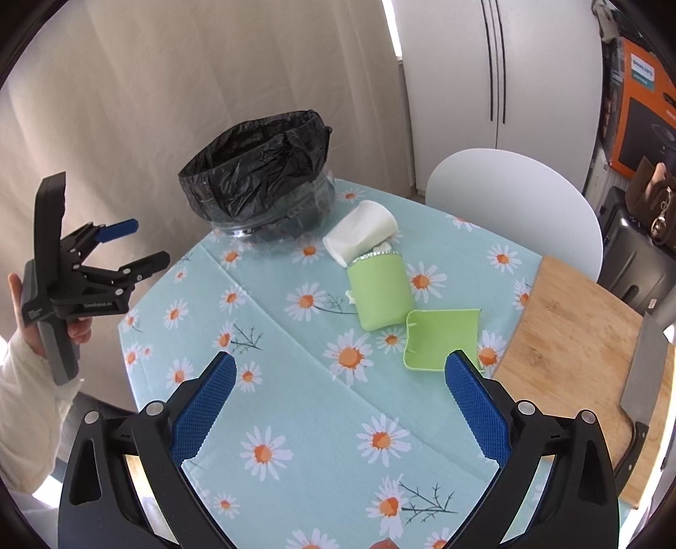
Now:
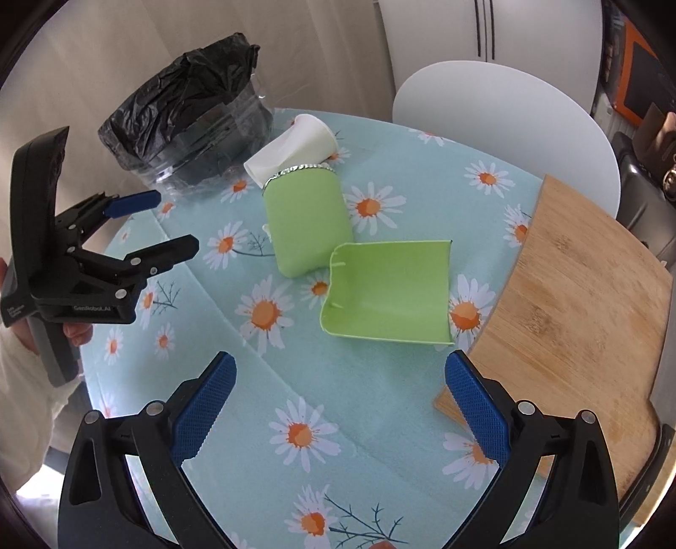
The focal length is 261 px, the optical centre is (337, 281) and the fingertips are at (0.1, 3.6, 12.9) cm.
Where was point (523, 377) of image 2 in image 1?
[526, 391]
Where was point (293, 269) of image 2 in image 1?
[373, 326]
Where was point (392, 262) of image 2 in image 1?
[442, 323]
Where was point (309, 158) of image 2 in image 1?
[378, 240]
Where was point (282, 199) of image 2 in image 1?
[366, 275]
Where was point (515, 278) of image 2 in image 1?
[519, 332]
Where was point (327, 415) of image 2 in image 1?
[401, 424]
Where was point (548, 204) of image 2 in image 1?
[544, 278]
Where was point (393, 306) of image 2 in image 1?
[443, 351]
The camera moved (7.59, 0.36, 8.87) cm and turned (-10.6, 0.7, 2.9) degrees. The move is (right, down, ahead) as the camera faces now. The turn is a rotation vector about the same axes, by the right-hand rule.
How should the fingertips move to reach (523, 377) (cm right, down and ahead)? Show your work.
In image 1: (526, 391)
Lens distortion: too large to triangulate
Depth ≈ 12.7 cm
Right of the camera ≈ 12.0 cm
Down from the camera ≈ 6.2 cm
From the fingertips = (right, down, depth) - fingertips = (12.0, 6.2, 12.7) - (0.1, 3.6, 12.9) = (11.9, 2.6, -0.2) cm
Between the fingers? no
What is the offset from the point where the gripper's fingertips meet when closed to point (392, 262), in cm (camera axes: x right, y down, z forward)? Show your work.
In image 1: (442, 323)
Lens distortion: too large to triangulate
Depth ≈ 18.1 cm
Right of the camera = (x - centre x) · depth / focal length = (392 - 337) · 18.1 / 261 = 3.8 cm
Down from the camera = (y - centre y) · depth / focal length = (262 - 281) · 18.1 / 261 = -1.3 cm
From the fingertips = (right, down, depth) - fingertips = (3.8, -1.3, 18.1) - (0.1, 3.6, 12.9) = (3.7, -4.9, 5.2) cm
Between the fingers? no
